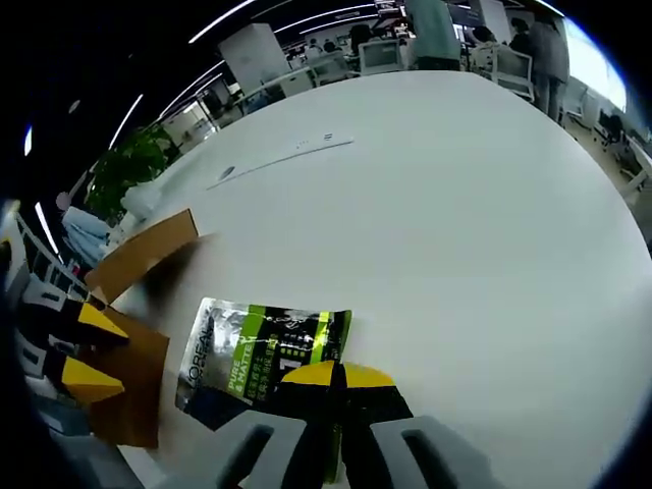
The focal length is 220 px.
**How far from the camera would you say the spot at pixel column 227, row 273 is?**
202 mm.

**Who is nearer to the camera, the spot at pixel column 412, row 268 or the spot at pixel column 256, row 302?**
The spot at pixel column 412, row 268.

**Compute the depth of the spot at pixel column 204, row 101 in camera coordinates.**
3679 mm.

